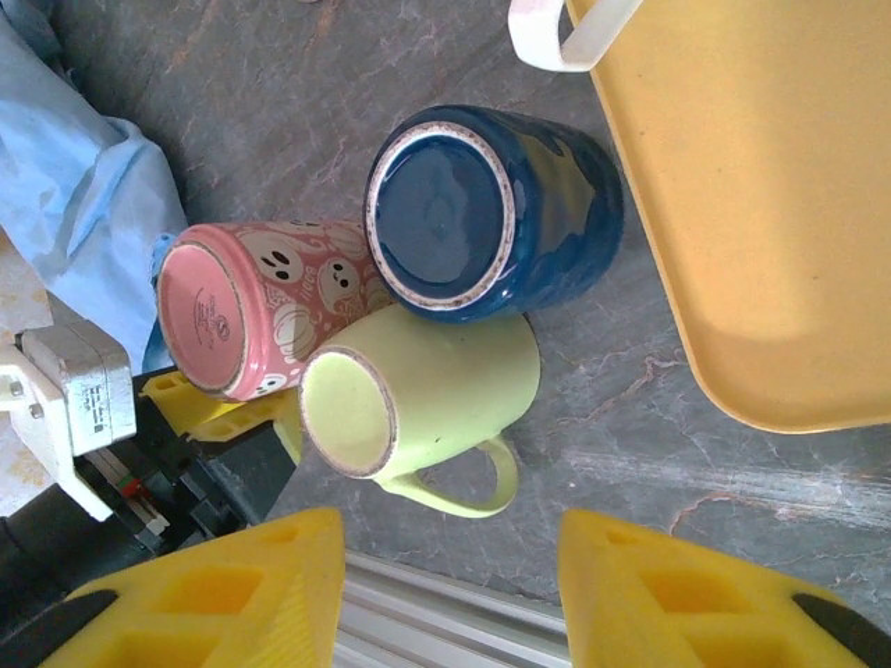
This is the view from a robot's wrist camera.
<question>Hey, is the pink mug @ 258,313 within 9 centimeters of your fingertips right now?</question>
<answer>nope</answer>
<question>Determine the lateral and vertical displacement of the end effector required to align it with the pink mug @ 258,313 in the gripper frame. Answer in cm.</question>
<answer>left: 8.3 / down: 2.4</answer>
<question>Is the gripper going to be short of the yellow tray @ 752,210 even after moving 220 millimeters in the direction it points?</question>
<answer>nope</answer>
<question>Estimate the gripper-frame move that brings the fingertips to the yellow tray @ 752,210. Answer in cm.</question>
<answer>right: 12.0 / up: 2.1 / forward: 14.7</answer>
